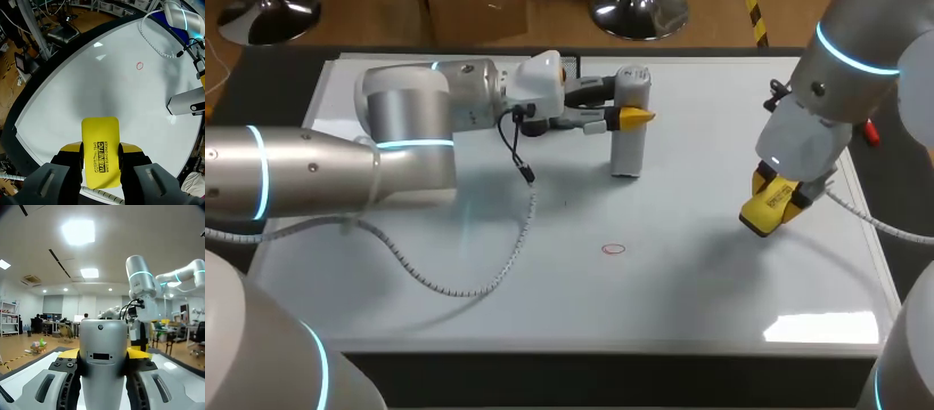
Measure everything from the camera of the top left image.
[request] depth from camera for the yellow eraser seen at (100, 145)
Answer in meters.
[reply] 0.096 meters
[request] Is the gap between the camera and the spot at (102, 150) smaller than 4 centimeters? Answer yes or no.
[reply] no
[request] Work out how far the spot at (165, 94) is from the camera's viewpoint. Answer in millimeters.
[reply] 222 millimeters
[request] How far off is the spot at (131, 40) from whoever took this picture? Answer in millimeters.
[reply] 247 millimeters
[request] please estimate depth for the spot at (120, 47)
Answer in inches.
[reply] 9.2 inches
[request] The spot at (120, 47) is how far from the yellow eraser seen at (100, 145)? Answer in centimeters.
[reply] 26.2 centimeters
